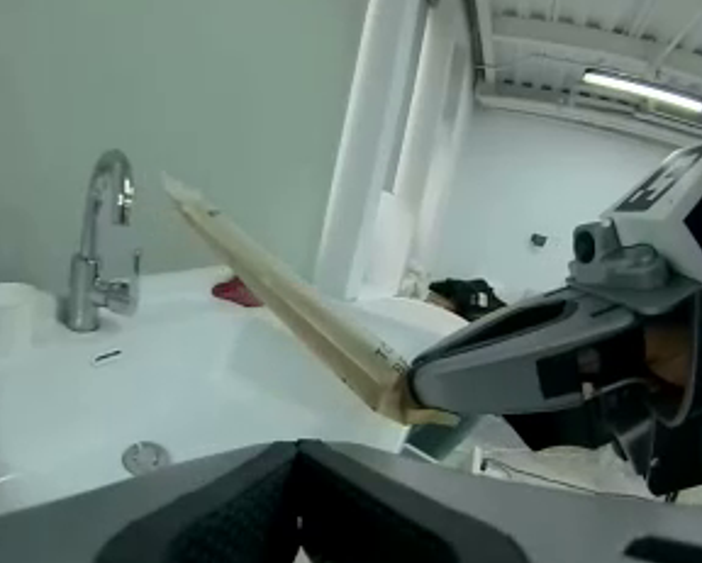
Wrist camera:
distance from camera to the spot at pixel (118,184), in cm?
32.7
Estimate how far from the lens the spot at pixel (364,425) is. (Unit: cm)
59.2
The spot at pixel (118,62) and the box @ (276,291): which is further from the camera?
spot at pixel (118,62)
Estimate how far from the lens the spot at pixel (286,37) is. (Unit: cm)
102.6
